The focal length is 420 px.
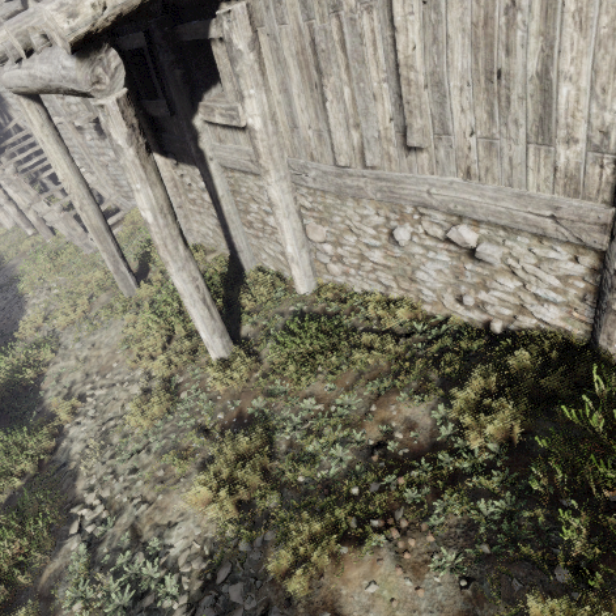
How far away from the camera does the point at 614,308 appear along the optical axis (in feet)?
12.5

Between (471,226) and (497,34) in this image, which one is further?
(471,226)

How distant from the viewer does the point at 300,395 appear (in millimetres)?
5861

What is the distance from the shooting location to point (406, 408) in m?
4.85

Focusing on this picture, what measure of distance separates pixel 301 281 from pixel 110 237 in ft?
16.7

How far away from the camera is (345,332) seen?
627 cm

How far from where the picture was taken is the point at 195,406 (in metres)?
6.77

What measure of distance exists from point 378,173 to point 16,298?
13.5 m

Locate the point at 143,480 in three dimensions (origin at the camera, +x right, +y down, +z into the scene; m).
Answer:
(-2.28, 2.39, 5.97)

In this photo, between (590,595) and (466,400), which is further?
(466,400)

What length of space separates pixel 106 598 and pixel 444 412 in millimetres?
4152

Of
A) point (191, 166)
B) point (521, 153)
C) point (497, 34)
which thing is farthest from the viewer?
point (191, 166)

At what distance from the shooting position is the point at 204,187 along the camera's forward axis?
357 inches

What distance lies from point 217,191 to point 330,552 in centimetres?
652

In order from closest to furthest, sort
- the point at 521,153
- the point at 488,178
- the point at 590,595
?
1. the point at 590,595
2. the point at 521,153
3. the point at 488,178

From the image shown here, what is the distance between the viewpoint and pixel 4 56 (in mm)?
7053

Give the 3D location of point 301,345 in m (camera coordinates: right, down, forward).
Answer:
(-0.09, 0.55, 6.17)

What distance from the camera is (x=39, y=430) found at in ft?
27.7

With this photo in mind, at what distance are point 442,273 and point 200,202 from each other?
651 centimetres

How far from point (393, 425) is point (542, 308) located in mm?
2096

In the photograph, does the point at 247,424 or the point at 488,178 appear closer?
the point at 488,178

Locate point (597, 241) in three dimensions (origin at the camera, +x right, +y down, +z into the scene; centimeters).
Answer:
(258, -60, 365)

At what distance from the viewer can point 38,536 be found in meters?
5.84
